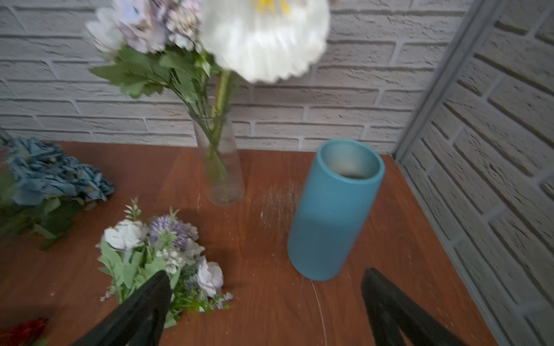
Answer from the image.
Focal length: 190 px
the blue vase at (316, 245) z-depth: 264mm
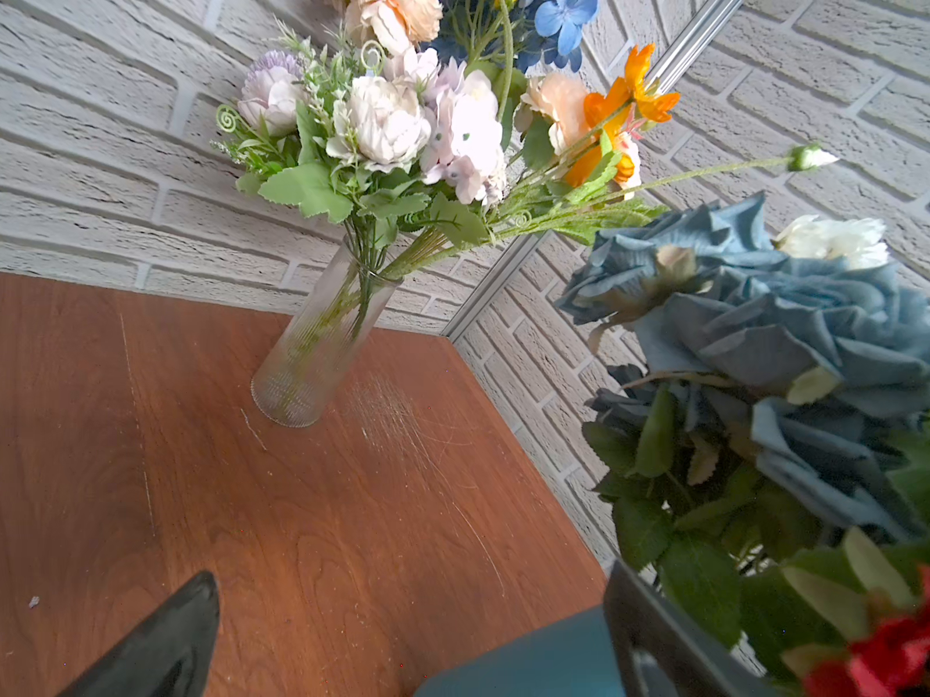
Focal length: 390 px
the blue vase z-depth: 228mm
